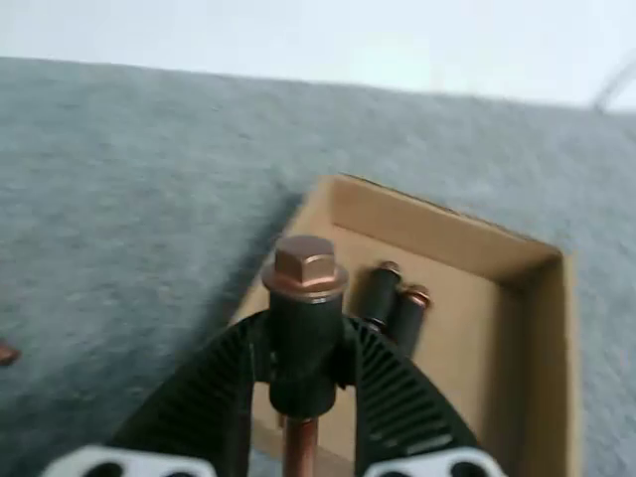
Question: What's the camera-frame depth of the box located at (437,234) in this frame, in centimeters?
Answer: Depth: 28.6 cm.

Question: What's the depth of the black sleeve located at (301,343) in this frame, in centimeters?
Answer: Depth: 11.1 cm.

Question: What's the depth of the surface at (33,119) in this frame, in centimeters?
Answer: Depth: 33.4 cm.

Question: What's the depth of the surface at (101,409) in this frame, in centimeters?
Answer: Depth: 20.0 cm.

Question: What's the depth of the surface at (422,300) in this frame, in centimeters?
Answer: Depth: 25.6 cm.

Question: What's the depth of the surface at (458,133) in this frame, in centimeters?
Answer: Depth: 42.9 cm.

